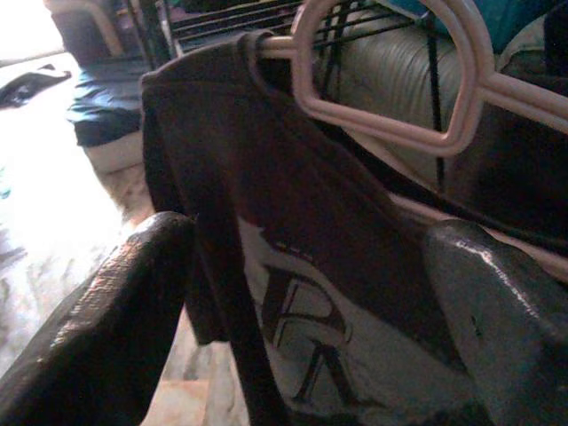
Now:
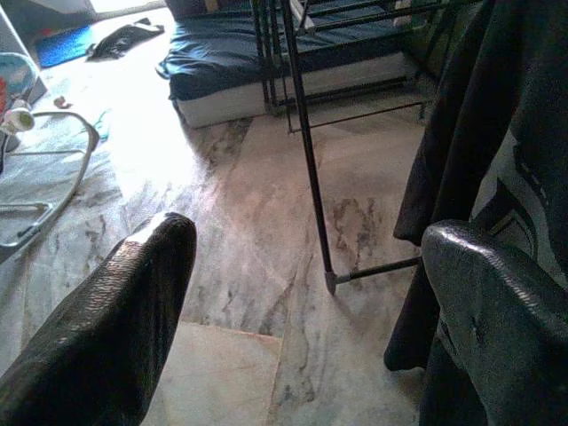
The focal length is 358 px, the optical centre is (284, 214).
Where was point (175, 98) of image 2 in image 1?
[83, 145]
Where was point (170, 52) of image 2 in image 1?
[74, 99]
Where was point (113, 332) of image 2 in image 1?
on the gripper
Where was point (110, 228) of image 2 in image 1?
[14, 292]
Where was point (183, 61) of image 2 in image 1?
[86, 108]
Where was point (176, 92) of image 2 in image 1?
[82, 139]
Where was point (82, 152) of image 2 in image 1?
out of view
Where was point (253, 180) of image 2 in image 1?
hidden
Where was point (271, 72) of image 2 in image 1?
hidden
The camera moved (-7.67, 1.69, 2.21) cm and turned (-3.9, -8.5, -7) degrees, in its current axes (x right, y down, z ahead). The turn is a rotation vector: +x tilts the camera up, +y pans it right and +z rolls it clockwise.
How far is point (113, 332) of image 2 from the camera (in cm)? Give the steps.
Same point in image 1: it moves with the camera, so can't triangulate
Estimated depth ≈ 5.8 cm
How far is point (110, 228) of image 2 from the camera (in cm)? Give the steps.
Same point in image 1: (14, 292)
Lens distortion: small
Corrected for the turn = (14, 292) rotated by (3.9, 8.5, 7) degrees = (86, 234)
Disparity in x = 86 − 110 = -24 px
Pixels from centre = 86 − 284 = -198 px
Depth = (focal length × move right − pixels from centre × move ahead) / disparity = (358 × (-7.67) − (-198) × 2.21) / (-24) = (-2745.86 − (-437.58)) / (-24) = -2308.28 / (-24) = 96.2 cm
